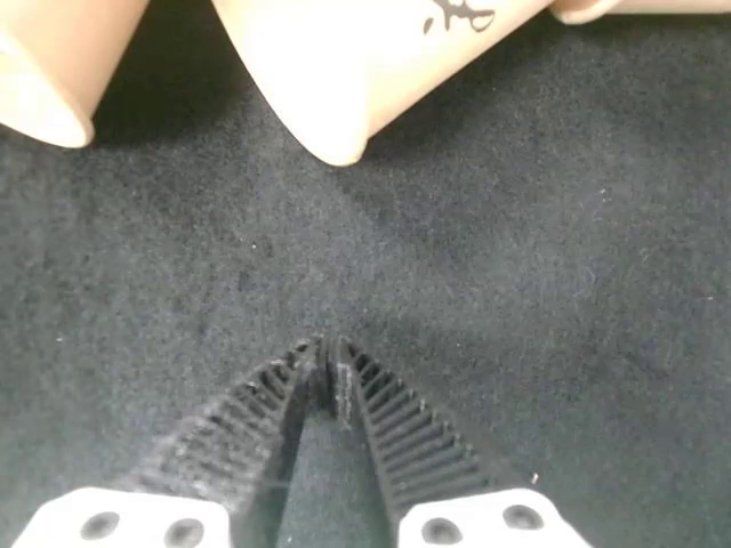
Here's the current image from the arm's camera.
- i need the depth for the point at (544, 295)
A: 8.2 centimeters
B: 4.2 centimeters
C: 16.1 centimeters
- C
- What depth does the camera see the point at (385, 254) at?
A: 28.6 centimeters
B: 16.1 centimeters
- B
- Can you measure the point at (544, 295) to the point at (503, 324)?
- 1.6 centimeters
- the depth at the point at (503, 324)?
A: 11.2 centimeters
B: 16.0 centimeters
C: 22.8 centimeters
- B
- I want to know how far the point at (104, 254) is from the point at (110, 167).
A: 2.7 centimeters
B: 1.2 centimeters
- A
- For this image, determine the depth of the point at (625, 395).
A: 9.3 centimeters
B: 15.9 centimeters
- B
